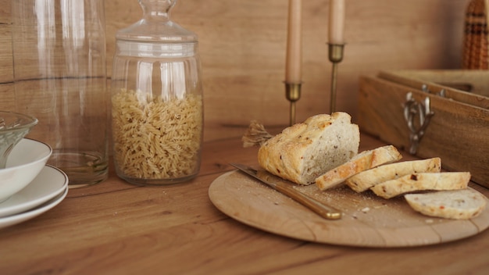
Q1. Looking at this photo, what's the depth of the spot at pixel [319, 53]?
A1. 154.2 centimetres

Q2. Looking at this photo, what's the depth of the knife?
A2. 111.9 centimetres

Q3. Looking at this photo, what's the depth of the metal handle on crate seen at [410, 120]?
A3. 137.5 centimetres

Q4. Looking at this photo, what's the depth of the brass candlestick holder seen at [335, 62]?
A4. 143.2 centimetres

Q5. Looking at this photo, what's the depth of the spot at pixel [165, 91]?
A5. 116.6 centimetres

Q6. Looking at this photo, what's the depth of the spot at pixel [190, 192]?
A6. 117.4 centimetres

